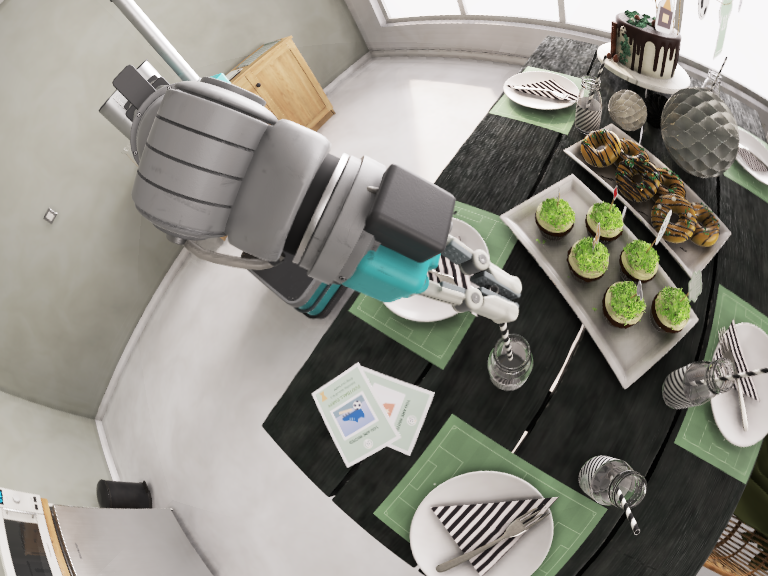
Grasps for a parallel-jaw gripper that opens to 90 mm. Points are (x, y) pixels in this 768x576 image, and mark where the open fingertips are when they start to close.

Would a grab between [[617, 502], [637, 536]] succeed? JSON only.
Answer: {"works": true}

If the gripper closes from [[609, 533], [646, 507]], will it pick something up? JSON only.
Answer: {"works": true}

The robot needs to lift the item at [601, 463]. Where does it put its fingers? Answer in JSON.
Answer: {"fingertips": [[619, 448], [643, 507]]}

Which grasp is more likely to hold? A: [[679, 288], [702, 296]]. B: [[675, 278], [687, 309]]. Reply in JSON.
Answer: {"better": "A", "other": "slips"}

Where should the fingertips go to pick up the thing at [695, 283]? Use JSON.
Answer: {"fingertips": [[683, 313], [696, 268]]}

